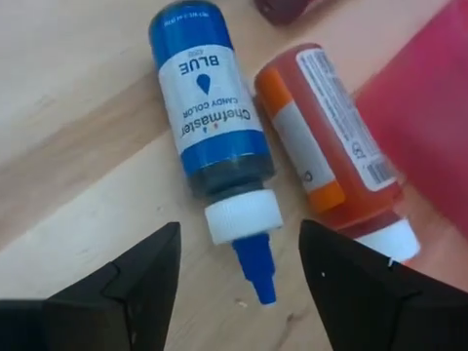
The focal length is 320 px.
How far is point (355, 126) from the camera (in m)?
0.13
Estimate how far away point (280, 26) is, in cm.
18.0
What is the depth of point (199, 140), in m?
0.11
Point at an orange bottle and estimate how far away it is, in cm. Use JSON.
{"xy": [331, 146], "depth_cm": 12.6}
